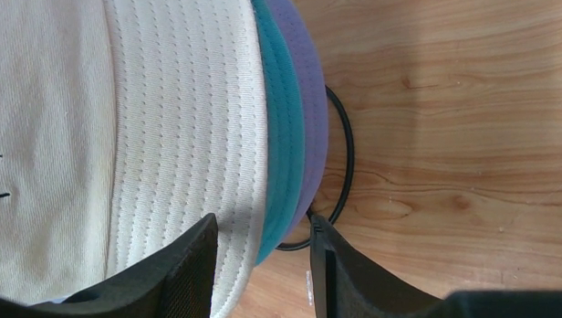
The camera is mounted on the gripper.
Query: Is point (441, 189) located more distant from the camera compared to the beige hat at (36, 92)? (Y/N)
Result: Y.
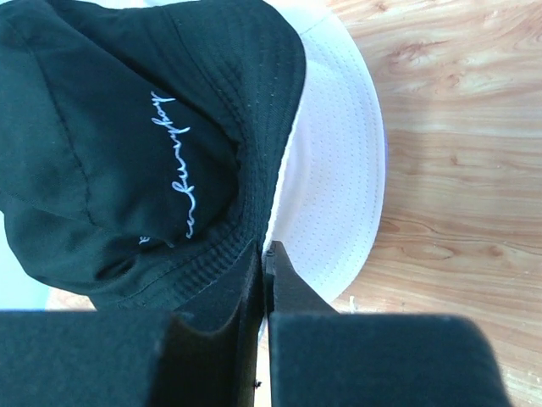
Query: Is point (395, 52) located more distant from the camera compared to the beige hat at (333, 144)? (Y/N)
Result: Y.
